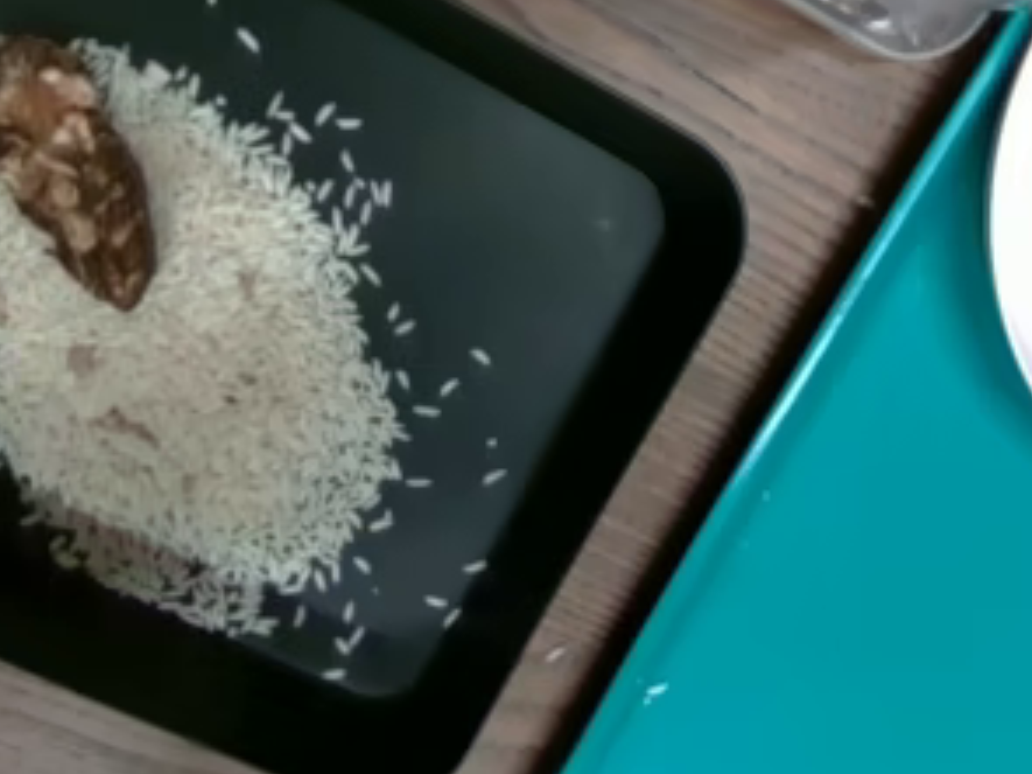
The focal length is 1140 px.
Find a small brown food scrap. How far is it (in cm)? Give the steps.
Position in the image: (47, 138)
Edges: (14, 198), (123, 141)
Span in pixels = √((123 - 14)² + (198 - 141)²) = 123 px
Physical span ≈ 2.8 cm
Distance = focal length × physical span / span in pixels = 1140 × 2.8 / 123 = 26.0 cm
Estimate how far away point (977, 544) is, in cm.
33.3
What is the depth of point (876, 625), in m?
0.335
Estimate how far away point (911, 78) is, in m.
0.304
